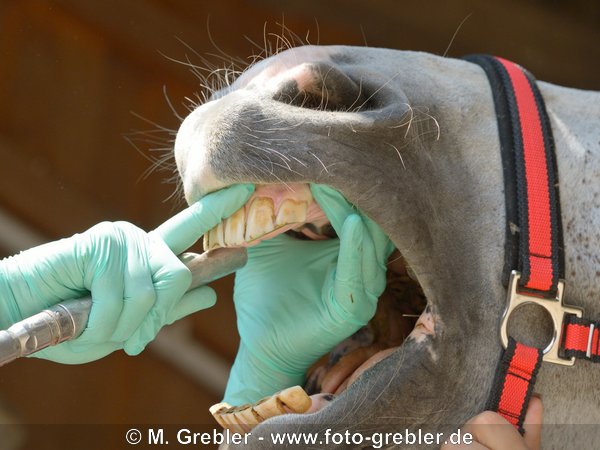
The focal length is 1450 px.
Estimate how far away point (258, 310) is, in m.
0.983
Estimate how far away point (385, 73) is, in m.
0.877
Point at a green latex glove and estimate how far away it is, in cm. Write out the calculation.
Location: (304, 299)
Opposite edges: (228, 401), (366, 217)
Apparent size = √((366 - 228)² + (401 - 217)²) = 230 px
True size ≈ 15.4 cm
Depth = focal length × true size / apparent size = 1450 × 15.4 / 230 = 97.1 cm
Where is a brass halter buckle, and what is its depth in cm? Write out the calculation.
Location: (549, 307)
Opposite edges: (509, 281), (574, 363)
Apparent size = √((574 - 509)² + (363 - 281)²) = 105 px
True size ≈ 6.1 cm
Depth = focal length × true size / apparent size = 1450 × 6.1 / 105 = 84.2 cm
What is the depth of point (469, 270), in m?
0.856
